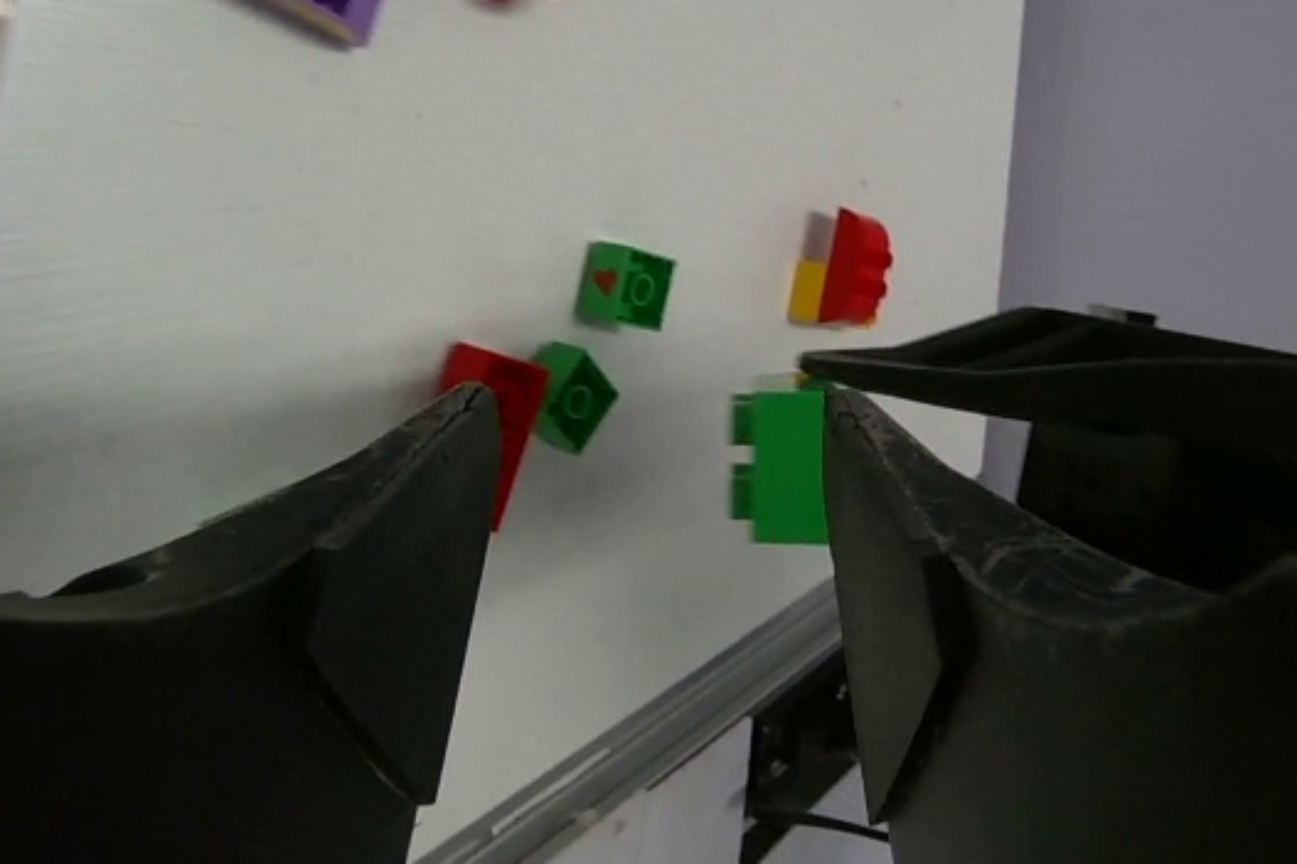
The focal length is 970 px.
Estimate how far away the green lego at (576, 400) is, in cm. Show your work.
Physical span ≈ 4.3 cm
Edge pixels: (574, 344), (578, 450)
Apparent span = √((578 - 574)² + (450 - 344)²) = 106 px
Depth = focal length × physical span / apparent span = 970 × 4.3 / 106 = 39.3 cm
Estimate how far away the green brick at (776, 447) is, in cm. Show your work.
Physical span ≈ 3.2 cm
Edge pixels: (775, 388), (780, 543)
Apparent span = √((780 - 775)² + (543 - 388)²) = 155 px
Depth = focal length × physical span / apparent span = 970 × 3.2 / 155 = 20.0 cm
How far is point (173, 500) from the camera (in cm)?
28.5
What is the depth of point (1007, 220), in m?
0.810
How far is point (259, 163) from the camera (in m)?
0.289
